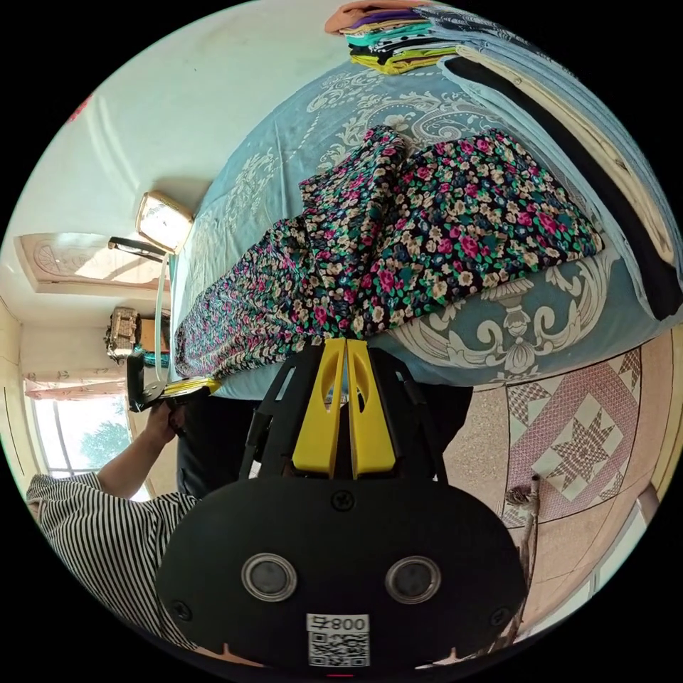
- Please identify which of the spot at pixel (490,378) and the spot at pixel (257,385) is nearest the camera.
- the spot at pixel (490,378)
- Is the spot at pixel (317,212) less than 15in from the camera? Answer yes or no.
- yes
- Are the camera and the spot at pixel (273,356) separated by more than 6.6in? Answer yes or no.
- yes
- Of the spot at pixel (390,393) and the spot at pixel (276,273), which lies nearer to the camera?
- the spot at pixel (390,393)
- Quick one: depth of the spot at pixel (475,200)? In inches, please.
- about 5.0in
